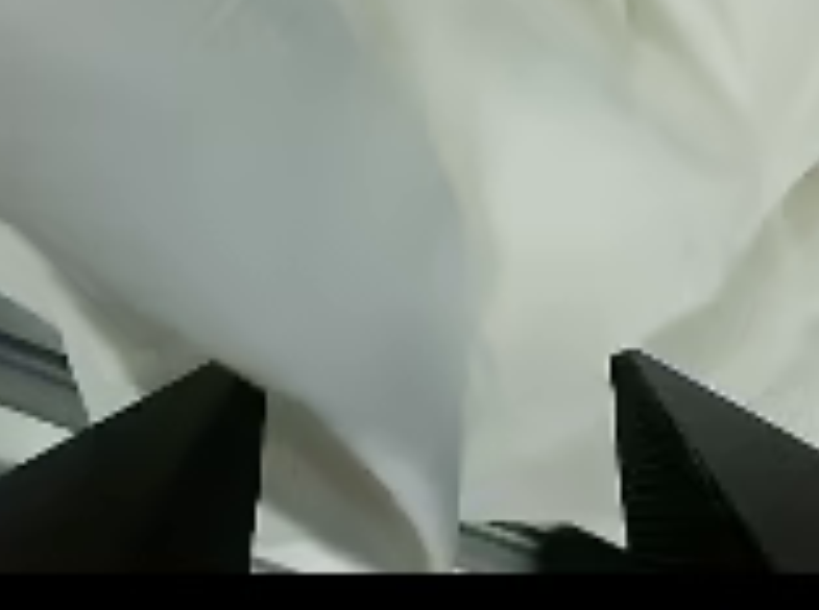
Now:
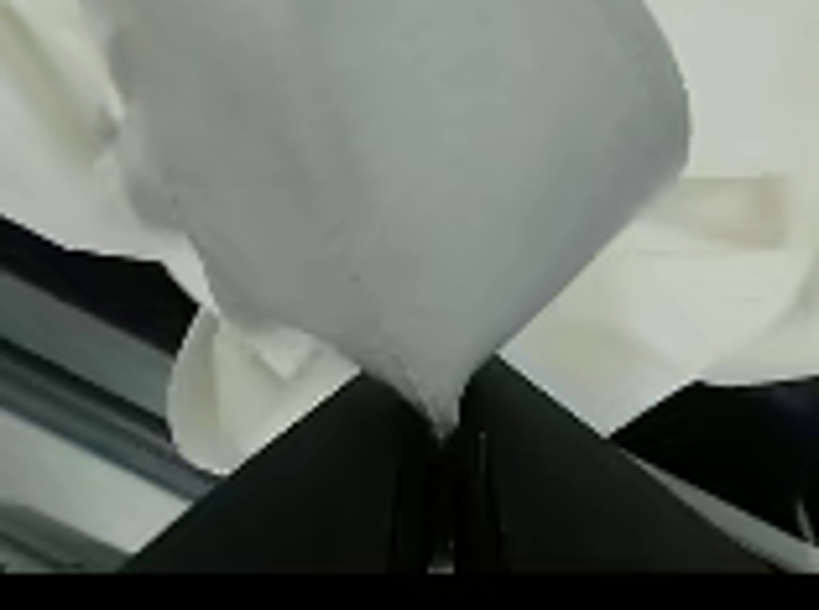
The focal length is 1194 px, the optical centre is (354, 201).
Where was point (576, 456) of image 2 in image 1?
on the gripper
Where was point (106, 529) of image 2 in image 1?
hidden
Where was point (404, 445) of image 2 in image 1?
on the gripper
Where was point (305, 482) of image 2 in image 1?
on the gripper
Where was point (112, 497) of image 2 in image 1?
hidden
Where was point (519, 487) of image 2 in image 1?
on the gripper
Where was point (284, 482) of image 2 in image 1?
on the gripper
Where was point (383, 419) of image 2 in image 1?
on the gripper
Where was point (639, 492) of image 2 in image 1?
on the gripper
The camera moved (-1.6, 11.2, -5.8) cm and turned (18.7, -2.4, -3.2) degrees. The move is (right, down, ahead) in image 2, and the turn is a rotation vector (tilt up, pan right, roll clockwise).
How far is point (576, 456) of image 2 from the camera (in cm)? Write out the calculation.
Match in image 1: it moves with the camera, so can't triangulate
Depth: about 12.6 cm
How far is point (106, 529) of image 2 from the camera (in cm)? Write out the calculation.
Match in image 1: hidden, so can't triangulate
Depth: about 42.2 cm
